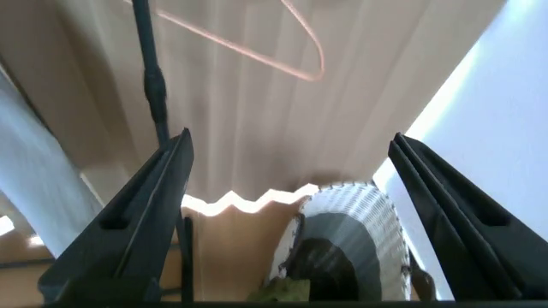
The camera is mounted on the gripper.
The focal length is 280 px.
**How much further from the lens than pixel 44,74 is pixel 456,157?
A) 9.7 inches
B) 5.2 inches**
A

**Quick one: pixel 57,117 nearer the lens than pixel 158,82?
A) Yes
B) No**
B

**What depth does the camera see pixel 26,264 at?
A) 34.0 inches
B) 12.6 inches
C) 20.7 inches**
A

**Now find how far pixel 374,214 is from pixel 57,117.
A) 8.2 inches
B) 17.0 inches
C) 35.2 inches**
C

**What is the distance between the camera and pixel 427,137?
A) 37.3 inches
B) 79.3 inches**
A

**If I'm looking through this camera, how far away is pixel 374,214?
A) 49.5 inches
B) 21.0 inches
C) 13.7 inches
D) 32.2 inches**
D

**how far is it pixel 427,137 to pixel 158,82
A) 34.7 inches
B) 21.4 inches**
A

